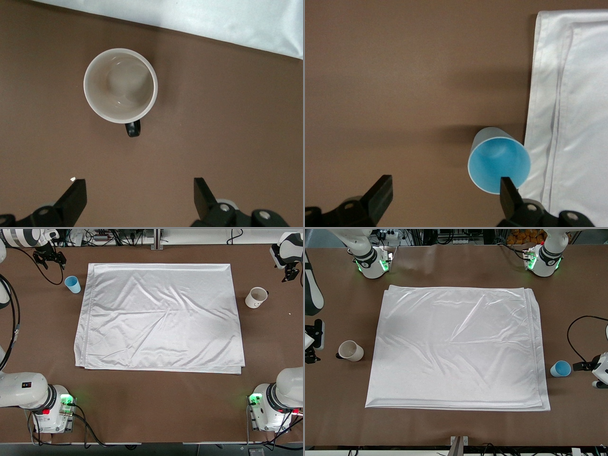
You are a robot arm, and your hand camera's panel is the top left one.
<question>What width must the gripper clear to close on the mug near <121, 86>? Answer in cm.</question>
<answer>I'd say 10 cm.</answer>
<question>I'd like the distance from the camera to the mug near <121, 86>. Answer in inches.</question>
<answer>Somewhere near 13 in.</answer>
